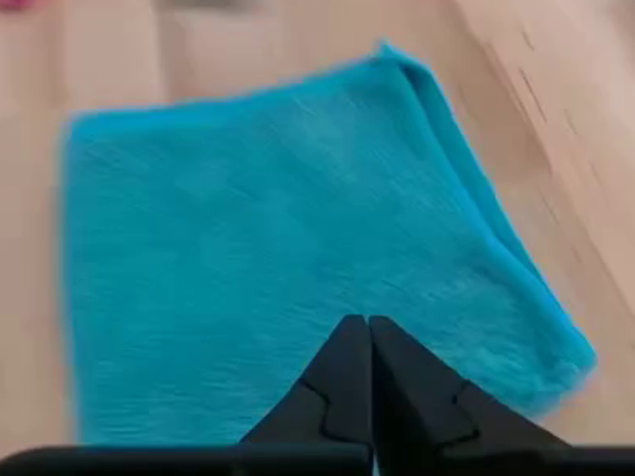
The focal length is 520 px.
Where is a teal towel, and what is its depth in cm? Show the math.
Position in the image: (284, 209)
Opposite edges: (62, 268), (511, 225)
Apparent size = √((511 − 62)² + (268 − 225)²) = 451 px
Real size ≈ 16.0 cm
Distance = focal length × real size ÷ apparent size = 520 × 16.0 ÷ 451 = 18.4 cm
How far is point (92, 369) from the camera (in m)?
0.169
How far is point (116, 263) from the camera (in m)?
0.186
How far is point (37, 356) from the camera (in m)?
0.173
